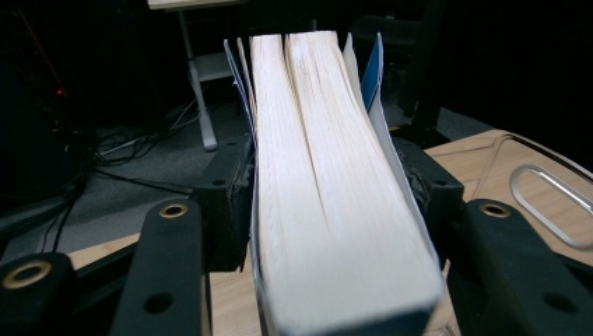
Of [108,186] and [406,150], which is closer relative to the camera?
[406,150]

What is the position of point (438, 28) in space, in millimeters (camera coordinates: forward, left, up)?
(1208, -569, 559)

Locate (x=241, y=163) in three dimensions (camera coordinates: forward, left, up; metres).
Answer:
(0.094, 0.017, 0.002)

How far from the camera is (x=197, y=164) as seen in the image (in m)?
1.565

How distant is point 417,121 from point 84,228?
1571 mm

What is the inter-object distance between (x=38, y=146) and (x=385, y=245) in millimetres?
1534

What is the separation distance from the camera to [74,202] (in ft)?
4.465

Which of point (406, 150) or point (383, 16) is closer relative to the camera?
point (406, 150)

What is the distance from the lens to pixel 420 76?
1378 mm

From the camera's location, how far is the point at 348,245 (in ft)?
0.234

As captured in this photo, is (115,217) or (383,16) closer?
(115,217)

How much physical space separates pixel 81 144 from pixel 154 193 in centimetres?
50.8

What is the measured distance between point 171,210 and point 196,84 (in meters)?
1.824

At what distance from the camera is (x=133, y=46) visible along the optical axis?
1.325 metres

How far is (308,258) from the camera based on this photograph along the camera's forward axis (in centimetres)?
7.0

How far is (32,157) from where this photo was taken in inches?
46.76

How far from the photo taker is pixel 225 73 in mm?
1806

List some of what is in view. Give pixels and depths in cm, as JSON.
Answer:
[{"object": "white page block", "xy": [336, 195], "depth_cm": 8.1}]
